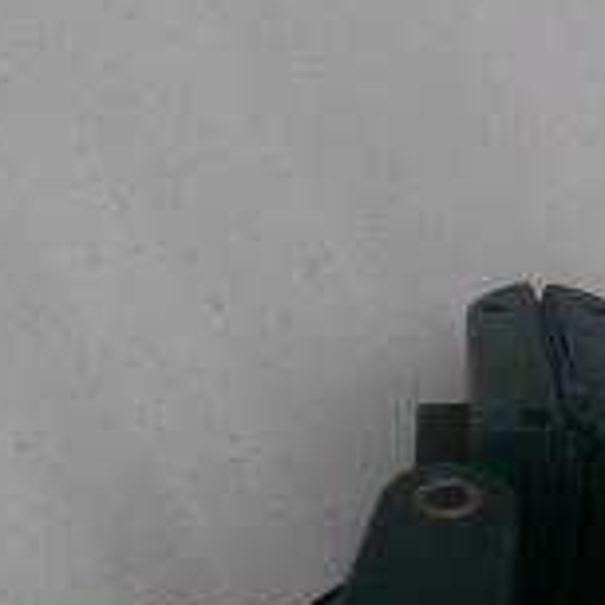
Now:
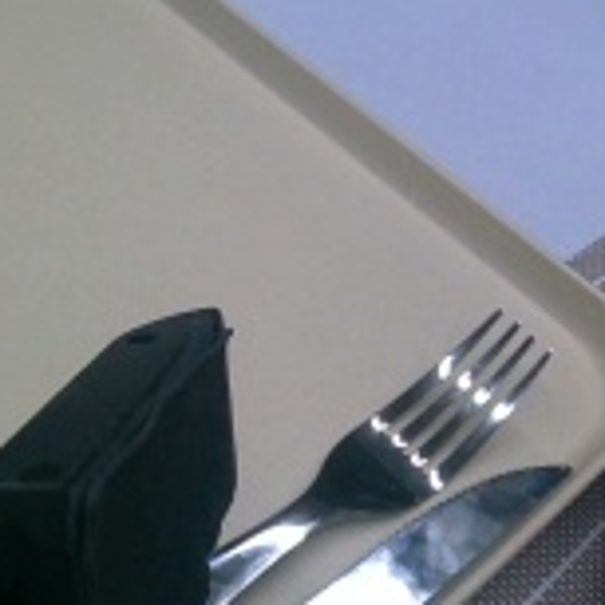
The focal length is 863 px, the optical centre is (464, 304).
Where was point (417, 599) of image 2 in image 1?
out of view
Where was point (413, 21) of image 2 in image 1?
out of view
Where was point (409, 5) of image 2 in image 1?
out of view
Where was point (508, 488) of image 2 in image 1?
out of view
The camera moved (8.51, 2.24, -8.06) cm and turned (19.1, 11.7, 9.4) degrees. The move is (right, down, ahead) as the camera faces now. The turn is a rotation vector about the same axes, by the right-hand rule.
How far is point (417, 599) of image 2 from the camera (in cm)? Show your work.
Match in image 1: out of view, so can't triangulate
Depth ≈ 17.4 cm
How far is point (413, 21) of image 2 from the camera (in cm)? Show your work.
Match in image 1: out of view, so can't triangulate
Depth ≈ 35.2 cm
